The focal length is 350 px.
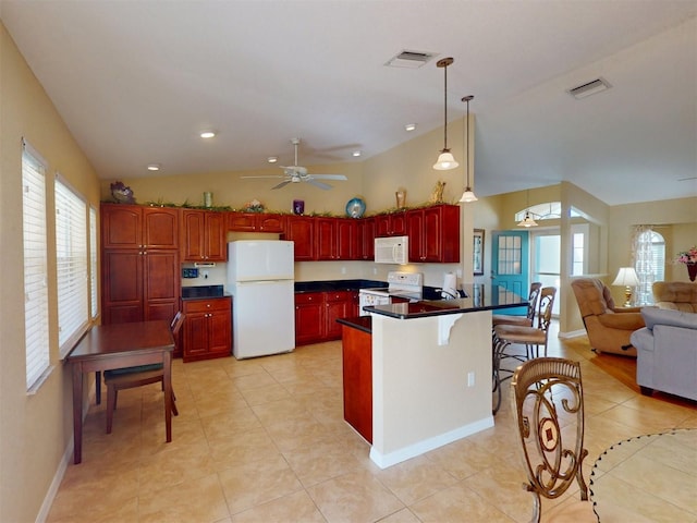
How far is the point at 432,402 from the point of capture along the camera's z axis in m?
2.69

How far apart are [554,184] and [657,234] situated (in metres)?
2.01

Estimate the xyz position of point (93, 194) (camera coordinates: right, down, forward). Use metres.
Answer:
(-2.97, -0.78, 4.09)

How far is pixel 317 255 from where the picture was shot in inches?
238

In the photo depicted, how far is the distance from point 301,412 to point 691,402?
151 inches

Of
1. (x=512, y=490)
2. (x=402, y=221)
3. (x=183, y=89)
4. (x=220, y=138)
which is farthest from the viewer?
(x=402, y=221)

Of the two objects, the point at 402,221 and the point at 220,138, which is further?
the point at 402,221

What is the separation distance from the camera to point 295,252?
5816 mm

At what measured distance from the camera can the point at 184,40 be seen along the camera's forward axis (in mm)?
2141

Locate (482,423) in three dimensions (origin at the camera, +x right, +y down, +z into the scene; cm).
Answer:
(113, 136, 296)

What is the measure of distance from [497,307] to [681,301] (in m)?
4.95

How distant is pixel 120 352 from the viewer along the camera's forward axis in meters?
2.69

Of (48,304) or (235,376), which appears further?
(235,376)

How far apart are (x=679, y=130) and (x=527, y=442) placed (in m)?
3.91

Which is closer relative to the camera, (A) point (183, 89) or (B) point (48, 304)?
(B) point (48, 304)

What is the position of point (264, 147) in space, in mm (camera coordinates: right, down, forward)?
(-1104, -1489, 4598)

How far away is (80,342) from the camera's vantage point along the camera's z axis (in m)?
2.97

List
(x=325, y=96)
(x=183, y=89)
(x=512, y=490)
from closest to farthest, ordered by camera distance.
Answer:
(x=512, y=490), (x=183, y=89), (x=325, y=96)

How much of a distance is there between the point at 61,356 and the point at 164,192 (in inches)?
127

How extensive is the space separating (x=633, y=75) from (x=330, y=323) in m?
4.92

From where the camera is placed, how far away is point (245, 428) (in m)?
3.04

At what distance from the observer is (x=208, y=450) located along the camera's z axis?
2.70 metres

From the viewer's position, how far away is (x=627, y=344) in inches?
193
